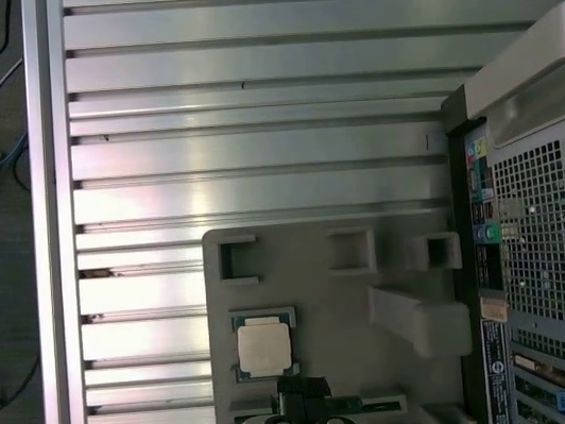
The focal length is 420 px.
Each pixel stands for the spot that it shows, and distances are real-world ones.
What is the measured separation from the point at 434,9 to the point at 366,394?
350 millimetres

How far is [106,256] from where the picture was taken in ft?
1.195

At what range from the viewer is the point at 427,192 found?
38.1 centimetres

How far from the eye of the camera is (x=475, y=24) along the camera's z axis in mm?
394

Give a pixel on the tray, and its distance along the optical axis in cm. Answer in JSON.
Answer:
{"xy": [362, 282], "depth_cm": 36.4}

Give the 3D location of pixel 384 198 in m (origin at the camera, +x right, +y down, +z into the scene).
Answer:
(0.092, -0.012, 0.378)

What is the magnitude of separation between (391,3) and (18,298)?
1189mm

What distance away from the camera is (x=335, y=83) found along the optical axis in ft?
1.268

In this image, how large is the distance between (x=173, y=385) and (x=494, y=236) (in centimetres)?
29.4

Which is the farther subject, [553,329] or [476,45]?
[476,45]

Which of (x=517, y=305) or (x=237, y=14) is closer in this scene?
(x=517, y=305)

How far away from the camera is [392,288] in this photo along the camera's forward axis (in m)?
0.365

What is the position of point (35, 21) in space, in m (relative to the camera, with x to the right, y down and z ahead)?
(-0.221, -0.170, 0.378)

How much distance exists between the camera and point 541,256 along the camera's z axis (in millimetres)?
275

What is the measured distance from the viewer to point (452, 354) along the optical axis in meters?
0.225

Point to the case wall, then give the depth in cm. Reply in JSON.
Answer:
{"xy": [543, 240], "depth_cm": 27.6}

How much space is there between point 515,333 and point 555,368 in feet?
0.144

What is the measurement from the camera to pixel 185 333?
0.360 m

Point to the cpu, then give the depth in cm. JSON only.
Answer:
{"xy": [261, 348], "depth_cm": 34.1}

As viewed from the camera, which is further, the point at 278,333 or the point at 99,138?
the point at 99,138
